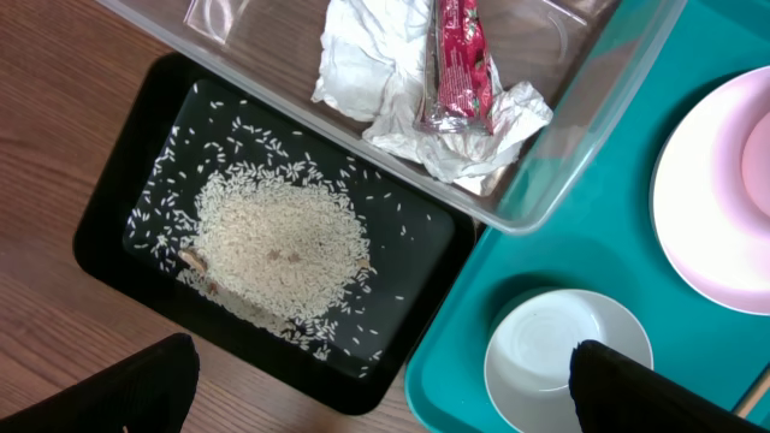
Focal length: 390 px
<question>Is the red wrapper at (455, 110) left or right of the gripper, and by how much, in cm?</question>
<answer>Right 4.5cm</answer>
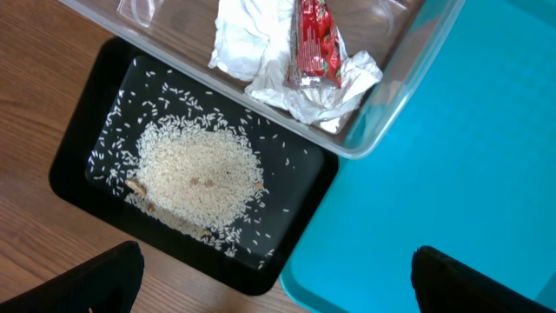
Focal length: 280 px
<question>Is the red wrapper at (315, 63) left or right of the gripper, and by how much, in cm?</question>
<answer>Right 3.4cm</answer>
